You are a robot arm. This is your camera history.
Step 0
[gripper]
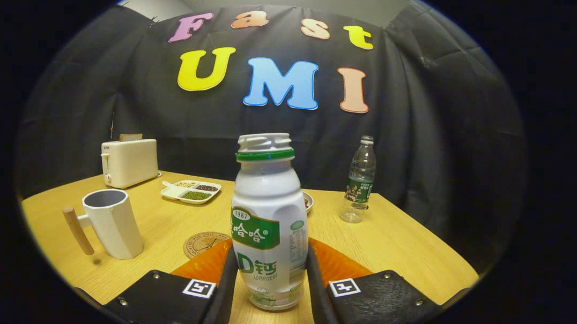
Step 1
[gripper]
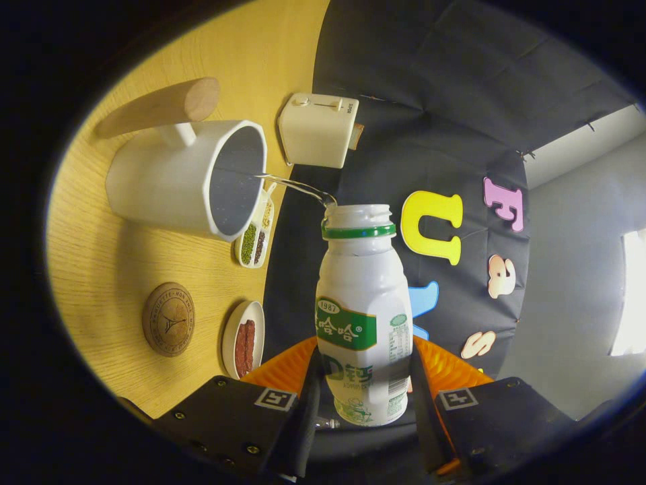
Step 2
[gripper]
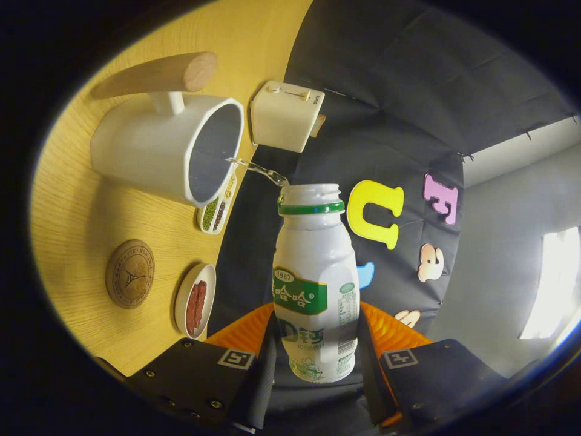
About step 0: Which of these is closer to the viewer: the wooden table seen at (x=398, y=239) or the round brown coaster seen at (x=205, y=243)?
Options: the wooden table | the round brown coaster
the round brown coaster
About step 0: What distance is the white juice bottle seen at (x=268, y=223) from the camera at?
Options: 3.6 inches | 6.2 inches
3.6 inches
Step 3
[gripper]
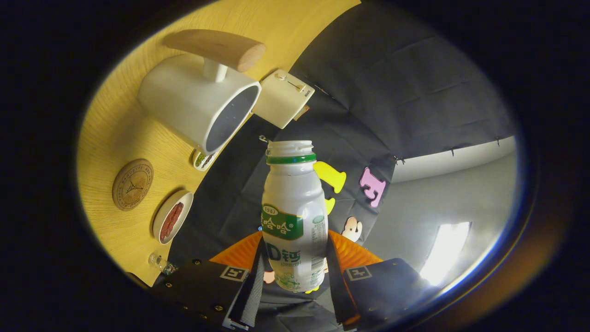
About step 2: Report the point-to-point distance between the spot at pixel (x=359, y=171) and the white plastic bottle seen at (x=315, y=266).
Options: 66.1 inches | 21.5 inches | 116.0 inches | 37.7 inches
37.7 inches
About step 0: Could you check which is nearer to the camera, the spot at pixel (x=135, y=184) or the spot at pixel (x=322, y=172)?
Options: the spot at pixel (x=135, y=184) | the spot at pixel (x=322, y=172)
the spot at pixel (x=135, y=184)
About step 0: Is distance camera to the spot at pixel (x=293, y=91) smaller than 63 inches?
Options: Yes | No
Yes
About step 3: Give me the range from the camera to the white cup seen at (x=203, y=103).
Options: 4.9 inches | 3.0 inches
3.0 inches
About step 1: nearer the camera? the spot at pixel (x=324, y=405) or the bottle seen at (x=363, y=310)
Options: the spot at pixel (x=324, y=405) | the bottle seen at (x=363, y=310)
the bottle seen at (x=363, y=310)
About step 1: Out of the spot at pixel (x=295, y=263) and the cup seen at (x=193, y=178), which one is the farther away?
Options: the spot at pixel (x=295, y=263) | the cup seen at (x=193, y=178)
the spot at pixel (x=295, y=263)
